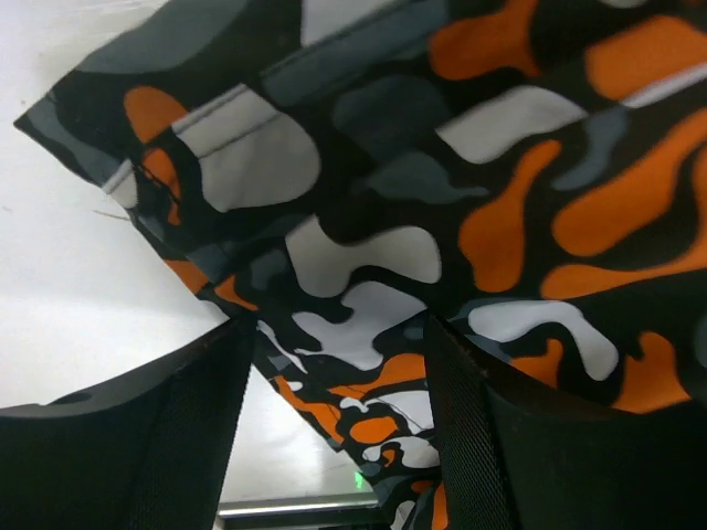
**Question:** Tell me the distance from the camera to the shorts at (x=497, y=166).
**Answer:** ~108mm

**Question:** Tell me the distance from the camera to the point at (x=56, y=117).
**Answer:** ~87mm

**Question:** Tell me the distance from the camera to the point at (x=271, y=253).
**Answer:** ~130mm

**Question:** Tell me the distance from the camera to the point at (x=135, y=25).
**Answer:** ~83mm

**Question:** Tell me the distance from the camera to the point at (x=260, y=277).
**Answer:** ~138mm

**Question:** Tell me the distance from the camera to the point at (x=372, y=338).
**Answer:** ~163mm

